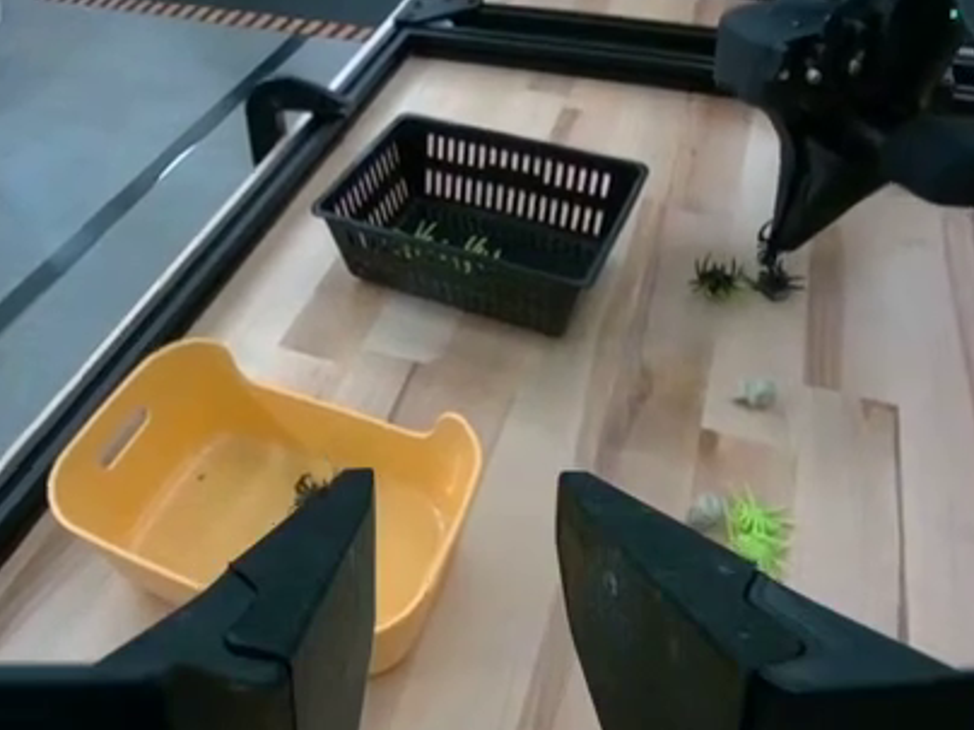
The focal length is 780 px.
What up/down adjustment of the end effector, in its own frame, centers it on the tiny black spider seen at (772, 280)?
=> down 1.9in
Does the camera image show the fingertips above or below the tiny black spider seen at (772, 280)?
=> below
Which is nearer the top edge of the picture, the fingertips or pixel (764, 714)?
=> the fingertips
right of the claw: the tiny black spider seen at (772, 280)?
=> yes
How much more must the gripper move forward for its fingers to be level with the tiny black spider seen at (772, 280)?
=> 13.0in
